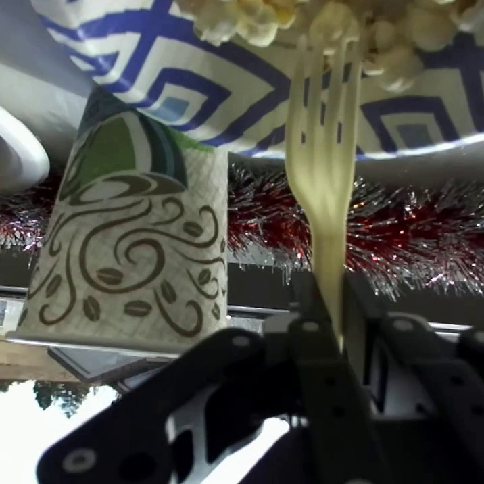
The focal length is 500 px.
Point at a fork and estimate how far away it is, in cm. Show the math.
Location: (320, 157)
Edge pixels: (290, 188), (351, 192)
Apparent span = sqrt((351 - 290)**2 + (192 - 188)**2) = 61 px
Real span ~ 2.0 cm
Distance from the camera = focal length * real span / apparent span = 500 * 2.0 / 61 = 16.4 cm
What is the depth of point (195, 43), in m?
0.162
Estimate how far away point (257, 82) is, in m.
0.175
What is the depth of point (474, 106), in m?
0.156
